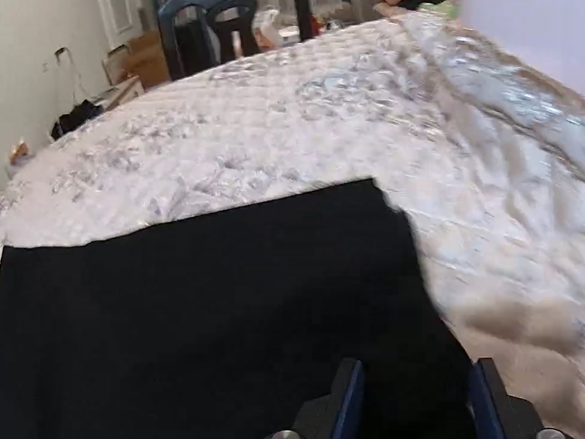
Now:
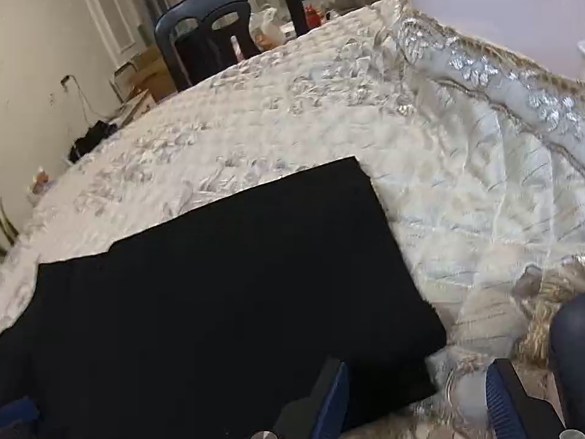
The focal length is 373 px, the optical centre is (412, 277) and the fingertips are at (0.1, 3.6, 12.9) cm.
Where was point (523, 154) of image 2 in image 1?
[573, 202]
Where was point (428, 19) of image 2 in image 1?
[487, 42]
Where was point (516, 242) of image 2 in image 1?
[561, 297]
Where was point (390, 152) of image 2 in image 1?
[418, 179]
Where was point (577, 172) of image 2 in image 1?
out of view
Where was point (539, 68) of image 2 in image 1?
out of view
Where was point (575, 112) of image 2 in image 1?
out of view
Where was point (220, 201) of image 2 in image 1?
[226, 211]
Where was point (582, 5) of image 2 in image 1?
out of view
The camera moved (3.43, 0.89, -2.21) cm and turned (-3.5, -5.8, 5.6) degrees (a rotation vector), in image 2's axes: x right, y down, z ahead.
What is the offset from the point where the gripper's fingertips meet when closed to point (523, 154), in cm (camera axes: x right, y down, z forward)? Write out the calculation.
Same point in image 1: (573, 202)
Lens distortion: noticeable, but triangulation still works here
With the camera's turn undone = (573, 202) rotated by (3.5, 5.8, -5.6) degrees = (613, 155)
Shift in x = 613 - 523 = 90 px
Pixels from centre = 613 - 412 = 201 px
Depth = (focal length × move right - pixels from centre × move ahead) / shift = (373 × 3.43 - 201 × (-2.21)) / 90 = (1279.39 - (-444.21)) / 90 = 1723.6 / 90 = 19.2 cm
Right of the camera ≈ 6.1 cm
Down from the camera ≈ -6.8 cm
From the fingertips = (right, down, depth) - fingertips = (6.1, -6.8, 19.2) - (0.1, 3.6, 12.9) = (6.0, -10.4, 6.3) cm
Is that point where the fingertips would close? no
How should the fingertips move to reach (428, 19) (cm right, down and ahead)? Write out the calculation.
Same point in image 1: (487, 42)
Lens distortion: too large to triangulate
Depth ≈ 18.2 cm
Right of the camera ≈ 1.0 cm
Down from the camera ≈ -15.3 cm
From the fingertips = (right, down, depth) - fingertips = (1.0, -15.3, 18.2) - (0.1, 3.6, 12.9) = (0.9, -18.9, 5.3) cm
Is that point where the fingertips would close? no
